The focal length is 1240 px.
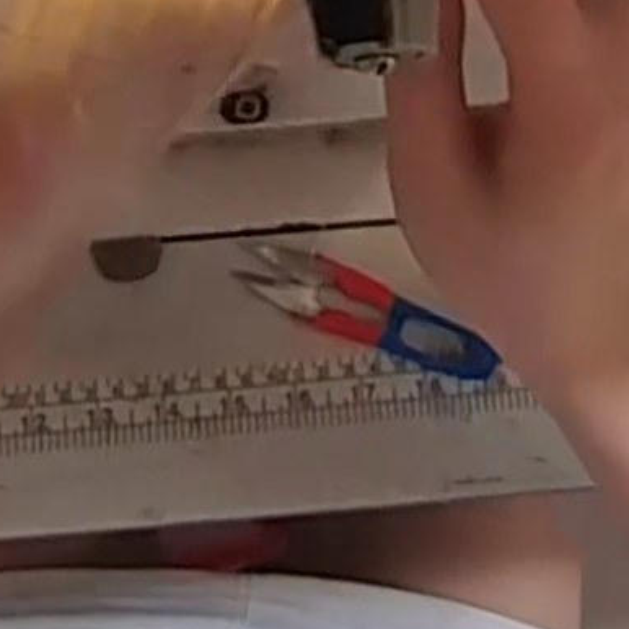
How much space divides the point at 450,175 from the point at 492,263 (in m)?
0.026

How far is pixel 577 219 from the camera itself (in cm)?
28.4

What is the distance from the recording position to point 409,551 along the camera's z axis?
2.293 feet

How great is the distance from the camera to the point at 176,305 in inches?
19.44

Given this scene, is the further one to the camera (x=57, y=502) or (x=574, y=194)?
(x=57, y=502)

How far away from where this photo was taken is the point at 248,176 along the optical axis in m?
0.486

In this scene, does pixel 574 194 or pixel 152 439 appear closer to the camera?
pixel 574 194

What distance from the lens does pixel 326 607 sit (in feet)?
2.122

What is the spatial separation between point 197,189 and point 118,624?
0.261 m

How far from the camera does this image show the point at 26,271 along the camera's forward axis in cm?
33.2

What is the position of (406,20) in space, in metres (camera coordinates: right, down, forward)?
(0.013, -0.042, 0.176)

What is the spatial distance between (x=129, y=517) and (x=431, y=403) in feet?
0.408

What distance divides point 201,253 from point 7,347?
85mm

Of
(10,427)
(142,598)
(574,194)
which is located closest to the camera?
(574,194)

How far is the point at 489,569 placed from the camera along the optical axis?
68.8cm

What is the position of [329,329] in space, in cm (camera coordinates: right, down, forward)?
(0.6, 0.6, 49.2)

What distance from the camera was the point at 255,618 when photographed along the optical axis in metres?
0.640

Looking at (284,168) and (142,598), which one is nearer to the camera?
(284,168)

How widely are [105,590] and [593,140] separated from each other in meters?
0.449

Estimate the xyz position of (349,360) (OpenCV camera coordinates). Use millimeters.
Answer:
(14, 18, 491)

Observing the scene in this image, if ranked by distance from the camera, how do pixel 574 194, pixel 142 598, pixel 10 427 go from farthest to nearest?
pixel 142 598
pixel 10 427
pixel 574 194

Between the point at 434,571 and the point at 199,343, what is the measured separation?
0.263 m

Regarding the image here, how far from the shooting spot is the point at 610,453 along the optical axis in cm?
35.5
